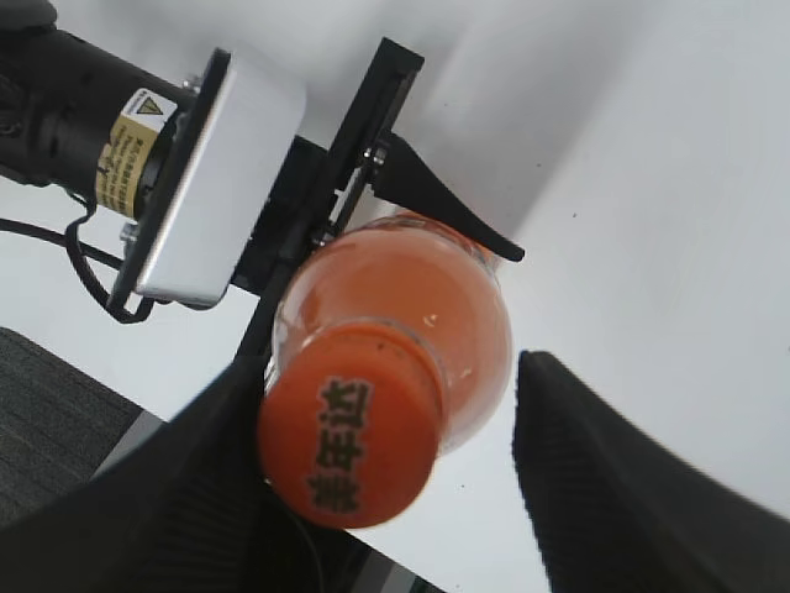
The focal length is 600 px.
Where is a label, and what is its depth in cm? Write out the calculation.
Location: (138, 126)
Endpoints: (108, 206), (155, 92)
Size in pixels = √((155 - 108)² + (206 - 92)²) = 123 px
Real size ≈ 4.8 cm
Distance from the camera = focal length × real size / size in pixels = 600 × 4.8 / 123 = 23.4 cm
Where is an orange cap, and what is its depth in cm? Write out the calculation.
Location: (352, 419)
Endpoints: (295, 510), (416, 342)
Size in pixels = √((416 - 295)² + (510 - 342)²) = 207 px
Real size ≈ 3.4 cm
Distance from the camera = focal length × real size / size in pixels = 600 × 3.4 / 207 = 9.9 cm
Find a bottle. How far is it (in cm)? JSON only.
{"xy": [390, 339], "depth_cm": 10.4}
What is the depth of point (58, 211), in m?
0.352
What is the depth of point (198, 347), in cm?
35.7
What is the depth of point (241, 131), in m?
0.164
